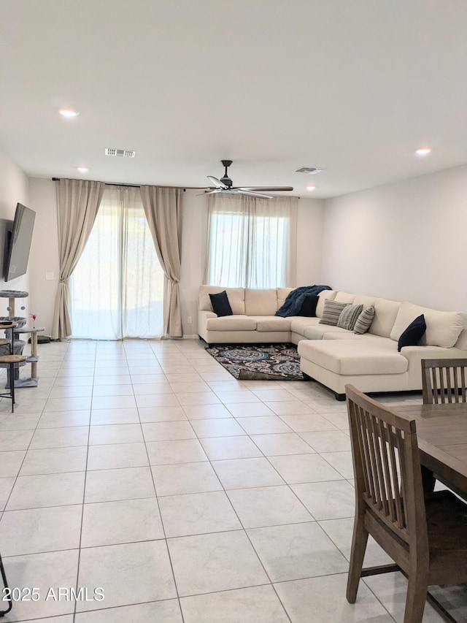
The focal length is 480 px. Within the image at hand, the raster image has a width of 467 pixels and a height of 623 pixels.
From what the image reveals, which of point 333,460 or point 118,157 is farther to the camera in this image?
point 118,157

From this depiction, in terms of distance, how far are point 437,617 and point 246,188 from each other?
4.94 metres

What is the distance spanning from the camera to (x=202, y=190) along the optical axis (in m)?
8.18

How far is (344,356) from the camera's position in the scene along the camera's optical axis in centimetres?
480

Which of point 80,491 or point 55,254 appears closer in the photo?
point 80,491

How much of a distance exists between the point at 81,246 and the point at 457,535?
23.0 ft

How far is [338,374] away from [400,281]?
2.39 meters

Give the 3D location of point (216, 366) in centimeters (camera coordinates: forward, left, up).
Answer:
(632, 23, -72)

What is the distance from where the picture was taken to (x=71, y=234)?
24.9 feet

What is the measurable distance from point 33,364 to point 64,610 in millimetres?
3668

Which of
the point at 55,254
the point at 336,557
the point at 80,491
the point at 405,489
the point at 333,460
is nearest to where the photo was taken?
the point at 405,489

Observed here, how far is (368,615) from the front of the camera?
1.91m

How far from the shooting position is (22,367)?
5832 mm

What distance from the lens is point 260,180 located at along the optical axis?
23.4 ft

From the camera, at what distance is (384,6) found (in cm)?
220

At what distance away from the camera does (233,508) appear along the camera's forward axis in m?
2.71

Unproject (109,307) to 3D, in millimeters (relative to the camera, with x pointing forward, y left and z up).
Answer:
(7945, 2061, 73)

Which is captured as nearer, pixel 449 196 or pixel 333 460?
pixel 333 460

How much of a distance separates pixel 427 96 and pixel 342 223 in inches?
194

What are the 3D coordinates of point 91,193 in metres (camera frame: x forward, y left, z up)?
(7.62, 2.26, 1.88)

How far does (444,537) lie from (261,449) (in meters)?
1.96

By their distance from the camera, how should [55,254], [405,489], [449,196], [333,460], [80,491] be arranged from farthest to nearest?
[55,254], [449,196], [333,460], [80,491], [405,489]

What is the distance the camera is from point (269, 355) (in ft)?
23.2
